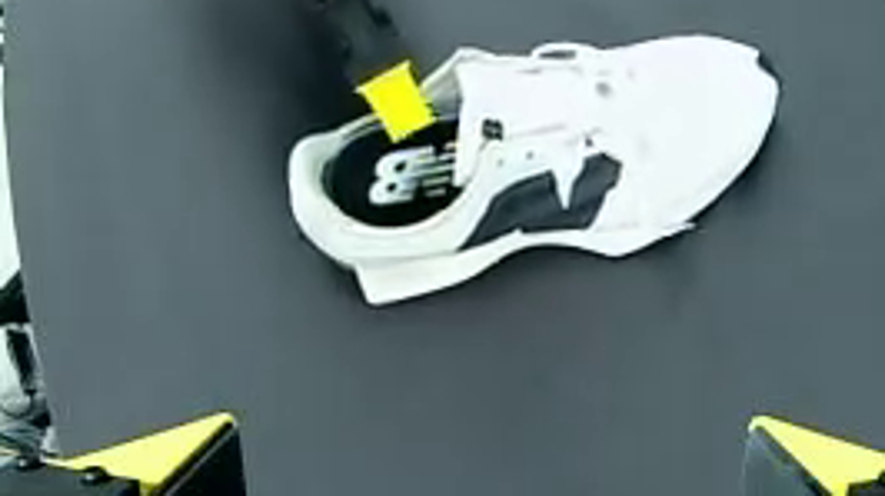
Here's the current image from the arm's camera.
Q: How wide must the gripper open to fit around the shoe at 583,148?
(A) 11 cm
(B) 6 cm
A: (A)
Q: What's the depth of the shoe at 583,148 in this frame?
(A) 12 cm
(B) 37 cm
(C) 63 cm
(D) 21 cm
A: (B)
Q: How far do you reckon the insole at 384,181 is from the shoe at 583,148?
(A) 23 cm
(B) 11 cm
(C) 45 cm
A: (B)
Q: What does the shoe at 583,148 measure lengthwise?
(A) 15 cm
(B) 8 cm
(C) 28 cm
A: (C)
